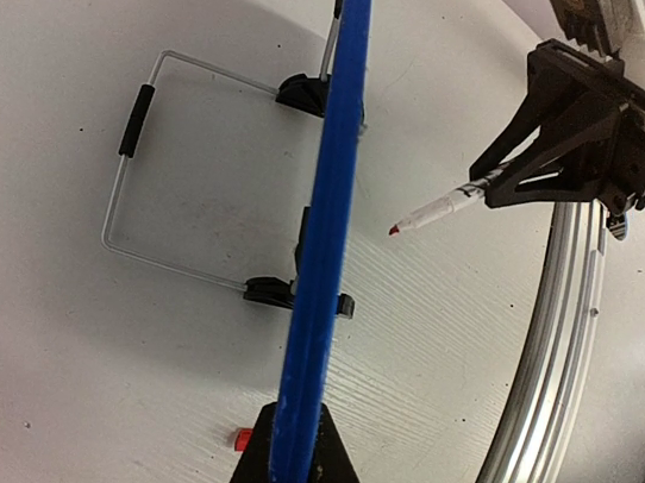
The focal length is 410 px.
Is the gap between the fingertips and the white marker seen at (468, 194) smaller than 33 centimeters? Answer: Yes.
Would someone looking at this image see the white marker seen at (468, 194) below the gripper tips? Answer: No.
